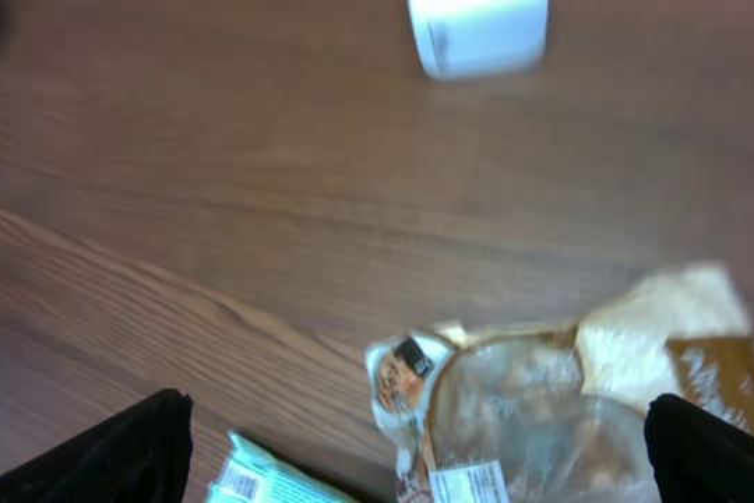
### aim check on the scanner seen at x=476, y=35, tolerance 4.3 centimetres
no

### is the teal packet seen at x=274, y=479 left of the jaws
yes

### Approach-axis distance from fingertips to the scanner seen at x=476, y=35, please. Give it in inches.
10.5 inches

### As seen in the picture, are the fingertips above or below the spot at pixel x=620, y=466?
above

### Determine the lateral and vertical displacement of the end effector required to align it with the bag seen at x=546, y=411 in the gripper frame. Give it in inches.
right by 2.5 inches / down by 4.3 inches

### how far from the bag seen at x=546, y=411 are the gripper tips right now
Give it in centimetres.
17.0 centimetres

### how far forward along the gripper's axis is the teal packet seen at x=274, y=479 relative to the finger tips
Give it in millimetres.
113 millimetres

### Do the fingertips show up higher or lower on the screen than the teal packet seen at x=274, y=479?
higher

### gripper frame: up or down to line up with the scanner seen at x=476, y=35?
up

